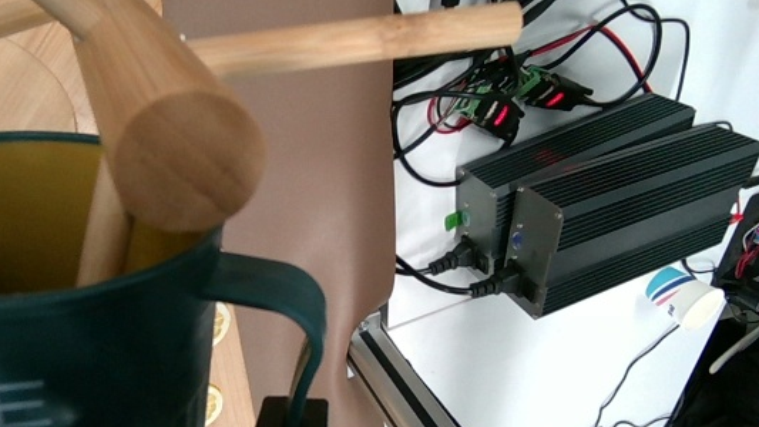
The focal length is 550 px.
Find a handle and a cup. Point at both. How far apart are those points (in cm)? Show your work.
Handle: pixel (265, 285), depth ≈ 11.9 cm
Cup: pixel (689, 301), depth ≈ 71.8 cm
Gap in the image plane ≈ 49.1 cm
Depth gap = 71.8 - 11.9 = 59.9 cm
Straight-line distance = sqrt(gap in the image plane^2 + depth gap^2) = sqrt(49.1^2 + 59.9^2) = 77.5 cm
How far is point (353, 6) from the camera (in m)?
0.387
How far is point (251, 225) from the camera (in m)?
0.444
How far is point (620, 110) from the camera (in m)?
0.550
